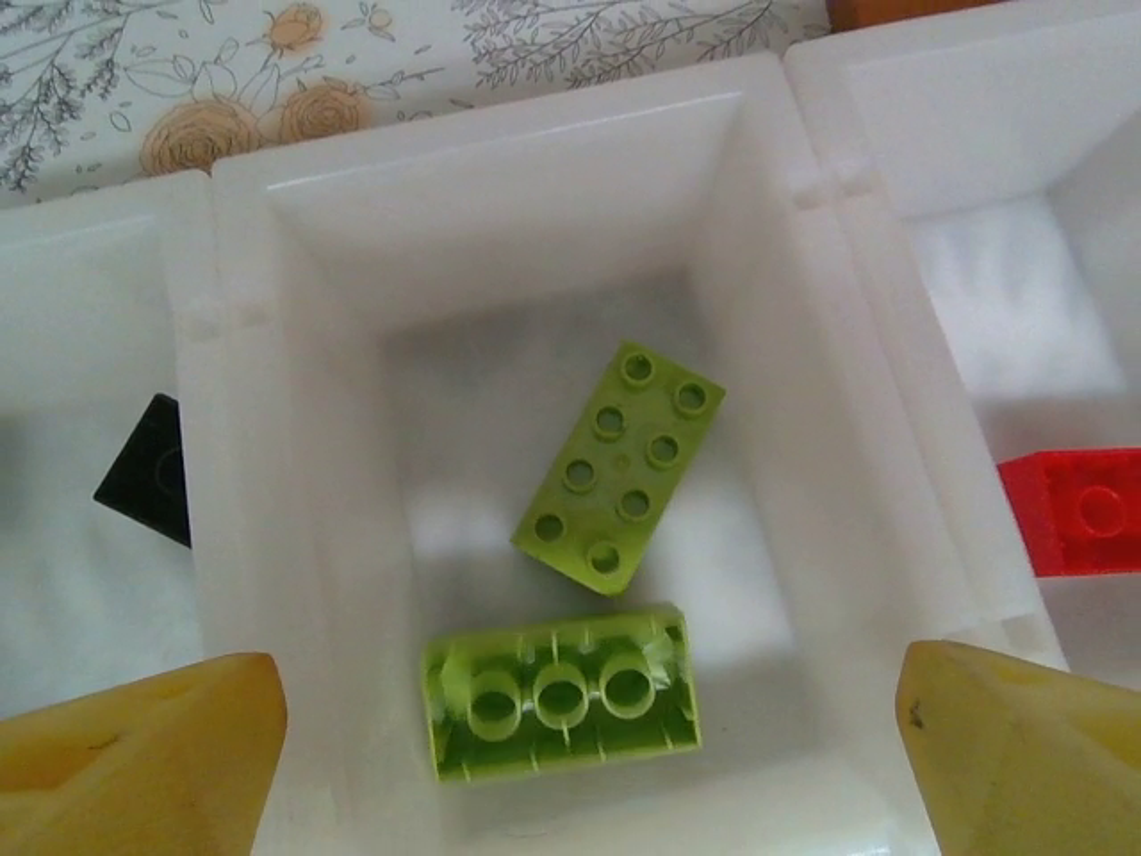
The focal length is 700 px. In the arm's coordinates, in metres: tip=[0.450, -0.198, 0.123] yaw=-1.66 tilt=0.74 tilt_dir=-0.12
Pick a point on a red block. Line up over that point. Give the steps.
Red block: at (1075, 512)
Spot straight below the gripper: (581, 662)
Error right in the picture ≈ 0.127 m
Error up in the picture ≈ 0.034 m
Picture right, in the arm's axes = (cos(yaw), sin(yaw)) = (cos(-1.66), sin(-1.66)) = (-0.089, -0.996)
Picture up, in the arm's axes = (-sin(yaw), cos(yaw)) = (0.996, -0.089)
Move = error right · picture right + error up · picture up = 0.127 · (-0.089, -0.996) + 0.034 · (0.996, -0.089) = (0.023, -0.130) m
Goal = tip + move = (0.450, -0.198) + (0.023, -0.130) = (0.473, -0.328) m
Length of the move = √(0.023² + (-0.130)²) = 0.132 m
Already lined up (within 0.02 m)? 0.132 ≥ 0.02, so no
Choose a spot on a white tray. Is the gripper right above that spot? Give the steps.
White tray: at (812, 411)
Spot straight below the gripper: (581, 662)
Error right in the picture ≈ 0.049 m
Error up in the picture ≈ 0.051 m
Picture right, in the arm's axes = (cos(yaw), sin(yaw)) = (cos(-1.66), sin(-1.66)) = (-0.089, -0.996)
Picture up, in the arm's axes = (-sin(yaw), cos(yaw)) = (0.996, -0.089)
Move = error right · picture right + error up · picture up = 0.049 · (-0.089, -0.996) + 0.051 · (0.996, -0.089) = (0.046, -0.053) m
Goal = tip + move = (0.450, -0.198) + (0.046, -0.053) = (0.496, -0.251) m
Length of the move = √(0.046² + (-0.053)²) = 0.070 m
Lined up (within 0.02 m)? 0.070 ≥ 0.02, so no
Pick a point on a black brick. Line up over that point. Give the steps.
Black brick: at (147, 469)
Spot straight below the gripper: (581, 662)
Error right in the picture ≈ -0.114 m
Error up in the picture ≈ 0.049 m
Picture right, in the arm's axes = (cos(yaw), sin(yaw)) = (cos(-1.66), sin(-1.66)) = (-0.089, -0.996)
Picture up, in the arm's axes = (-sin(yaw), cos(yaw)) = (0.996, -0.089)
Move = error right · picture right + error up · picture up = -0.114 · (-0.089, -0.996) + 0.049 · (0.996, -0.089) = (0.059, 0.109) m
Goal = tip + move = (0.450, -0.198) + (0.059, 0.109) = (0.509, -0.089) m
Length of the move = √(0.059² + 0.109²) = 0.124 m
Already lined up (within 0.02 m)? 0.124 ≥ 0.02, so no
